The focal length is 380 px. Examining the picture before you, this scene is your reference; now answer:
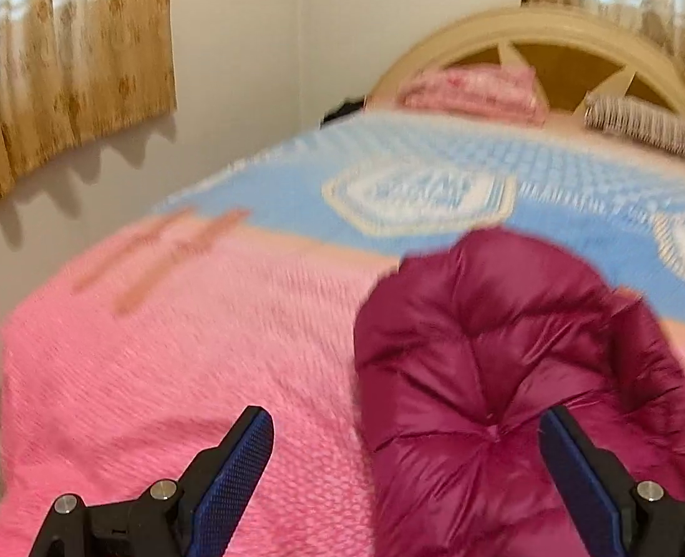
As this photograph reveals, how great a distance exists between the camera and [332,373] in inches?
11.41

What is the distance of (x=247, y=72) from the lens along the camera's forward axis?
64.44 inches

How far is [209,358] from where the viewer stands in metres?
0.31

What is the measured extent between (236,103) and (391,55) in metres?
0.78

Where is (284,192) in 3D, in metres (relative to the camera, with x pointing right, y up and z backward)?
(-0.098, 0.143, -0.624)

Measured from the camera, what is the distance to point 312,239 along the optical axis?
47.6 cm

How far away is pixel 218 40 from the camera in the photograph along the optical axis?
1.40 metres

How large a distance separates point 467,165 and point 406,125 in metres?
0.41

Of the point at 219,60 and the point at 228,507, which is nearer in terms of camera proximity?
the point at 228,507

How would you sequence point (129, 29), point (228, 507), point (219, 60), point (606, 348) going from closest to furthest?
point (228, 507), point (606, 348), point (129, 29), point (219, 60)

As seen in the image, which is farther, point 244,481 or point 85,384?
point 85,384

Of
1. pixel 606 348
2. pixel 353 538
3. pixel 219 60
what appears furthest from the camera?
pixel 219 60

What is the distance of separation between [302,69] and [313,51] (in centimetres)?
12.4

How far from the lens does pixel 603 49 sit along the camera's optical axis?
45.07 inches

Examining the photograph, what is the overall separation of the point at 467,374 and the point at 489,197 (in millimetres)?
404

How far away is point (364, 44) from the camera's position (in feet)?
5.62

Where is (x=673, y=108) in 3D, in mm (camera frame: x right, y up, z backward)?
(1374, 785, -1077)

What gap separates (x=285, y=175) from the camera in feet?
2.28

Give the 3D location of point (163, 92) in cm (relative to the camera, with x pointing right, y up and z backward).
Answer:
(-70.0, 70.4, -122.9)

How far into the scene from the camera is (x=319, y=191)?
61.4cm

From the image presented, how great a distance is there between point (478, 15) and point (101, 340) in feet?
5.94

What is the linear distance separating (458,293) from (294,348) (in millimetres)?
141

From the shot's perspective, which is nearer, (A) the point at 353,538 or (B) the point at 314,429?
(A) the point at 353,538
